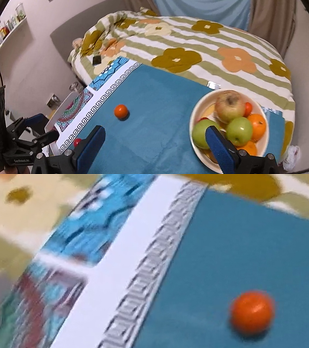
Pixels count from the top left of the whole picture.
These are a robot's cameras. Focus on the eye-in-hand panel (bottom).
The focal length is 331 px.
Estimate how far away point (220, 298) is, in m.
0.302
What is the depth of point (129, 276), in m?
0.308
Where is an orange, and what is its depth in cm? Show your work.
Position in the image: (252, 312)
Edges: (229, 313), (274, 316)
Span in pixels = sqrt((274 - 229)**2 + (316 - 313)**2) = 45 px
Real span ~ 3.8 cm
Depth = focal length * real span / span in pixels = 331 * 3.8 / 45 = 28.0 cm
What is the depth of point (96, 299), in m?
0.291
